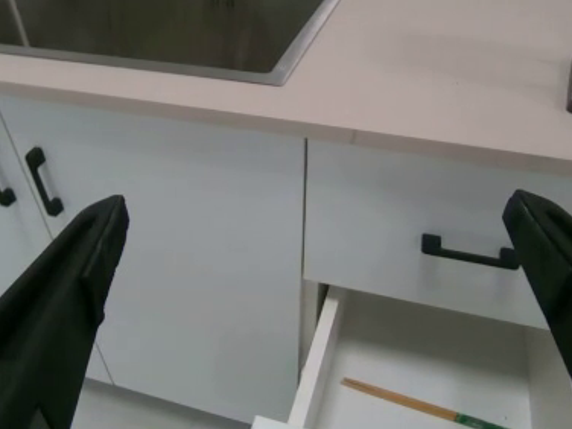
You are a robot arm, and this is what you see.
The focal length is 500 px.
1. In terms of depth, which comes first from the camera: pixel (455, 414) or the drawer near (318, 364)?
The drawer near (318, 364).
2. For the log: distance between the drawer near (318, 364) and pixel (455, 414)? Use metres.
0.238 meters.
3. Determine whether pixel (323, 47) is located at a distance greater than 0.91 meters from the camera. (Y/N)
N.
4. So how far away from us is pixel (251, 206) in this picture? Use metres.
0.595 meters.
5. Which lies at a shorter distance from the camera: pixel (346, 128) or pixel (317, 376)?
Pixel (346, 128).
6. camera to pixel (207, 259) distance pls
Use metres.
0.671 meters.
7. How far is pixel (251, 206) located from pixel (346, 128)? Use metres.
0.164 meters.
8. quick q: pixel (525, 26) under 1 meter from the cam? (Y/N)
Y.
